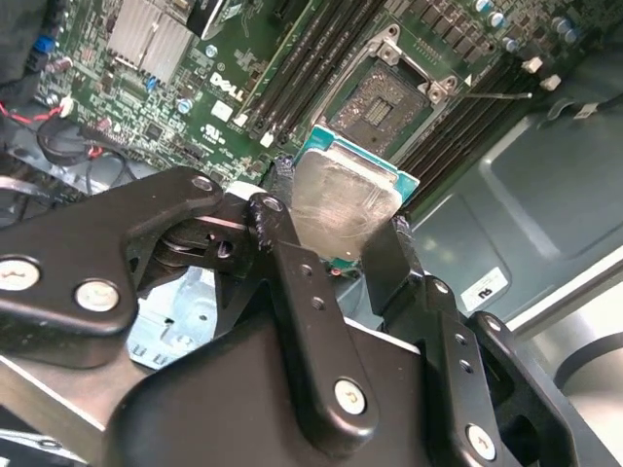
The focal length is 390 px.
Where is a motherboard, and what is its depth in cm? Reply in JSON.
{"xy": [221, 87], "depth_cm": 28.0}
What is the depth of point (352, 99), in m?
0.28
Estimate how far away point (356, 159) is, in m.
0.14
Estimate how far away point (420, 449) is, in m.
0.07
